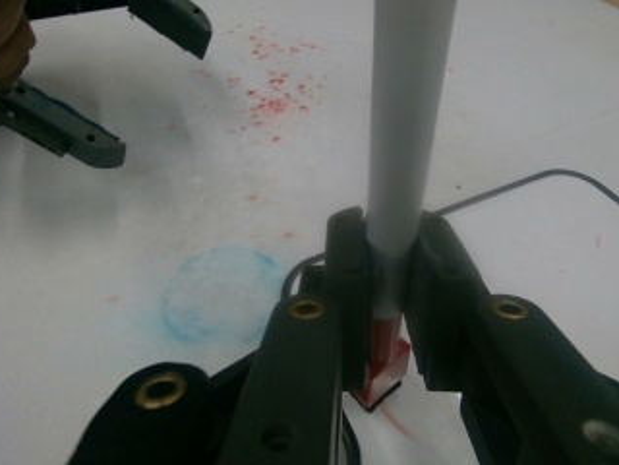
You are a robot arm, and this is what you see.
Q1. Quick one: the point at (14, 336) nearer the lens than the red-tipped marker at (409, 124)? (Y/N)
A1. N

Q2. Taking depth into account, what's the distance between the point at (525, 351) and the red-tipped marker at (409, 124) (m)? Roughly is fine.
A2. 0.04 m

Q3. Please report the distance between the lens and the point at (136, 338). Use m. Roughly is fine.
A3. 0.15 m

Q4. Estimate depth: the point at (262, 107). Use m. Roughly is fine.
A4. 0.25 m

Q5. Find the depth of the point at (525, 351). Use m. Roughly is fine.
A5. 0.06 m

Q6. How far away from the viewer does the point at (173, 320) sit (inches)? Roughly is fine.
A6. 6 in

